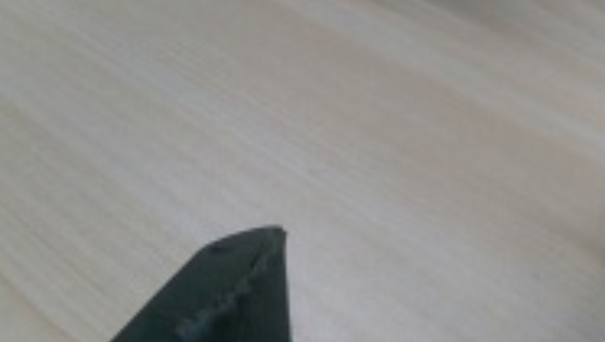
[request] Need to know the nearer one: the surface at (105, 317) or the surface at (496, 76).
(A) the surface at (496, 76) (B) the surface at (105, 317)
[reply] (B)
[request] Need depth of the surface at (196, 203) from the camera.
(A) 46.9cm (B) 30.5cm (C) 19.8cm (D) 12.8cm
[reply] (C)
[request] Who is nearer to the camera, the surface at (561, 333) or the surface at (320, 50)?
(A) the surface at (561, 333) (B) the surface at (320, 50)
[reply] (A)
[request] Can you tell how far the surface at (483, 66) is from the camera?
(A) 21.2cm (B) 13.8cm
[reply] (A)
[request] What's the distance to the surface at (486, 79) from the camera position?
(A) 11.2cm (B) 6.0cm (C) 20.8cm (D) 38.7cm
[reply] (C)
